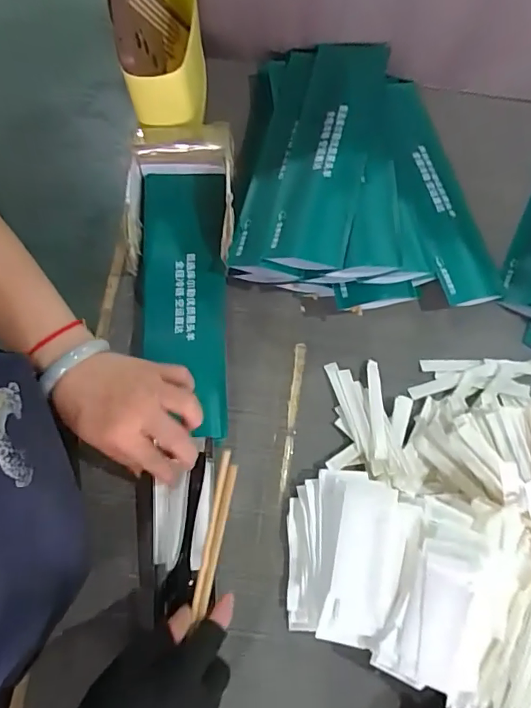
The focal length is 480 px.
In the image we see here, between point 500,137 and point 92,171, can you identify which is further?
point 92,171

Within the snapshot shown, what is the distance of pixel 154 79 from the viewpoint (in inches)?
16.63

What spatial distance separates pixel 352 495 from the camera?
413 mm

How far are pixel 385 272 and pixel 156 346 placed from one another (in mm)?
227

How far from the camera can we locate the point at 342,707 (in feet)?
1.345

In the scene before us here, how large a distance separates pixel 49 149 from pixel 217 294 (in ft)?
3.919

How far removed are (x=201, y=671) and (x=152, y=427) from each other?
0.600 ft

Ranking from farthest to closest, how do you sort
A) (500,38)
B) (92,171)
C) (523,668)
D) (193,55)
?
(92,171) → (500,38) → (193,55) → (523,668)

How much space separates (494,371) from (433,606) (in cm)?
23.0

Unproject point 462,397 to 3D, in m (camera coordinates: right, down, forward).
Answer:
(0.195, 0.043, 0.473)

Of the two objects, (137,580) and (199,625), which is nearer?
(199,625)

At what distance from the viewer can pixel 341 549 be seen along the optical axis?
1.331ft

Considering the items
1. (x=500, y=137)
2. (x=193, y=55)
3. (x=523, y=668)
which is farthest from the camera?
(x=500, y=137)

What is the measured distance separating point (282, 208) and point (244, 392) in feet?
0.602

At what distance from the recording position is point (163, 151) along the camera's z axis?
47.3cm

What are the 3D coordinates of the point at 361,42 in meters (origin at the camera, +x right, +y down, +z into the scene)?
(0.108, -0.349, 0.535)

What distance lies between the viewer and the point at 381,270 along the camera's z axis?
437 millimetres

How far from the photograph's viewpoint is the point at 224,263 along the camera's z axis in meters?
0.475

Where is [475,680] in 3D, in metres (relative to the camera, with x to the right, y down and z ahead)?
(0.159, 0.248, 0.362)

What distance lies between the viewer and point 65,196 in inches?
54.96

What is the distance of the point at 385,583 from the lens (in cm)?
39.1

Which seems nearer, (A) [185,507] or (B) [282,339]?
(A) [185,507]

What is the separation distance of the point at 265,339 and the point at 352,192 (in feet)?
0.539
